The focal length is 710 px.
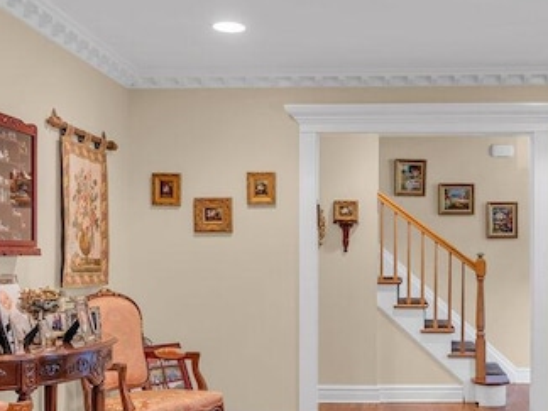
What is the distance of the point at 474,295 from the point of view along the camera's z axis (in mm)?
7347

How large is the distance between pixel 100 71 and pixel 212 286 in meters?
1.64

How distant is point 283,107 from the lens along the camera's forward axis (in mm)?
5209

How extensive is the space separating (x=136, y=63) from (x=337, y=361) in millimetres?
3071

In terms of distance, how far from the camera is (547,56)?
180 inches

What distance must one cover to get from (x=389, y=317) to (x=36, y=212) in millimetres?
3668

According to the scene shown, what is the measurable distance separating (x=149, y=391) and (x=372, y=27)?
2606 mm

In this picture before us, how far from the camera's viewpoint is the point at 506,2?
366cm

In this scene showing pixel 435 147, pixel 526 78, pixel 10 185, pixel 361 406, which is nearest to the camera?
pixel 10 185

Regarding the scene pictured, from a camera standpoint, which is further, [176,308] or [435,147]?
[435,147]

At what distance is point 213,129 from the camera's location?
209 inches

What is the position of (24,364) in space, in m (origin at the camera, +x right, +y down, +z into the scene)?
(-1.00, 0.65, 2.99)

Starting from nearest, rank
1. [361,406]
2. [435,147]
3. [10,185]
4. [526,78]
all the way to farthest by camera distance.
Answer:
[10,185]
[526,78]
[361,406]
[435,147]

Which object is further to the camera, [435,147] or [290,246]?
[435,147]

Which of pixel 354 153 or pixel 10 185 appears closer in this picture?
pixel 10 185

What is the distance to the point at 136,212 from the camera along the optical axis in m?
5.38

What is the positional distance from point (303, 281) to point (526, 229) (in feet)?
11.5

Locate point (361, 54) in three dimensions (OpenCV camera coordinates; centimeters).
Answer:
(58, -98, 468)

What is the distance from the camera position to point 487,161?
7.55m

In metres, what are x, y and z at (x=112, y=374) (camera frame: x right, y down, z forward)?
(-0.95, 1.01, 4.33)

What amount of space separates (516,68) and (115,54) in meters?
2.69

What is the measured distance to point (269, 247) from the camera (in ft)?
17.0

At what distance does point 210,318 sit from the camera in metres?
5.22
